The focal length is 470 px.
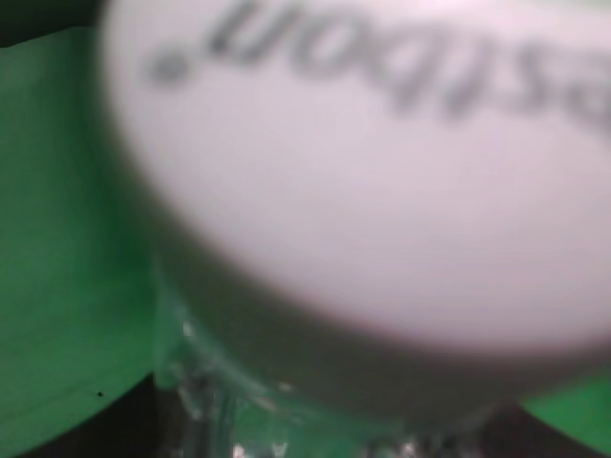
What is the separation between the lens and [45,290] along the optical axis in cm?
37.6

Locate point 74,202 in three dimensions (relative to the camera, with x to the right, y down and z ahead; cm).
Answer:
(-20.2, -0.9, 41.4)

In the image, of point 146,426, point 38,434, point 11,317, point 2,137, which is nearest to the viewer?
point 146,426

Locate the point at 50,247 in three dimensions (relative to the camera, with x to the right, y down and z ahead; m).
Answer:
(-0.212, 0.029, 0.394)

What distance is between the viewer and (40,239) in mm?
399

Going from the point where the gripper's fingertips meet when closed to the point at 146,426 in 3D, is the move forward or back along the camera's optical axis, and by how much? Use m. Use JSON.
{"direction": "back", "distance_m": 0.053}

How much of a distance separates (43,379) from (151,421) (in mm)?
332

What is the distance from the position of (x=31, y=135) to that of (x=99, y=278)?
0.584 feet

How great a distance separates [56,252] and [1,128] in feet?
0.53

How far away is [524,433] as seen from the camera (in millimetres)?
66

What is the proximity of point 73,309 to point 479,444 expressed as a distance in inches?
14.41

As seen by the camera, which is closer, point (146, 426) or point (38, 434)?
point (146, 426)

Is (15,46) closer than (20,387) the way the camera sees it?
No

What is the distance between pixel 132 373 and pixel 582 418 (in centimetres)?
30.4

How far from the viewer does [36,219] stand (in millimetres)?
408

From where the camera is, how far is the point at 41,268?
15.18 inches

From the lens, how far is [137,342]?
1.144ft

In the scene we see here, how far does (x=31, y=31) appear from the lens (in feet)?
1.67

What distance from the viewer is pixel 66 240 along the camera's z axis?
15.59 inches

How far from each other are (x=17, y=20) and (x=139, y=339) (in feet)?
1.23

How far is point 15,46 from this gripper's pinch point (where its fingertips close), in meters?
0.55

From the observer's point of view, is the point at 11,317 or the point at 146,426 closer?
the point at 146,426

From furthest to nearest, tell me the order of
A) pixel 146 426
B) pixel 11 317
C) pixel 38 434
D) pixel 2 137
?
pixel 2 137, pixel 11 317, pixel 38 434, pixel 146 426

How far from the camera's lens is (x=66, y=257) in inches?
15.29

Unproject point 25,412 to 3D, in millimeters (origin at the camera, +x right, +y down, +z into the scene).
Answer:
(-196, 140, 332)

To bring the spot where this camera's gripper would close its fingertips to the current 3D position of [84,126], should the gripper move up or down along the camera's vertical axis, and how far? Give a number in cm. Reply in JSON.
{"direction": "up", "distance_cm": 11.5}

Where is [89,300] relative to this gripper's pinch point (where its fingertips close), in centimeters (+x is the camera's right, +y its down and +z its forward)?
(-17.1, 3.6, 24.8)
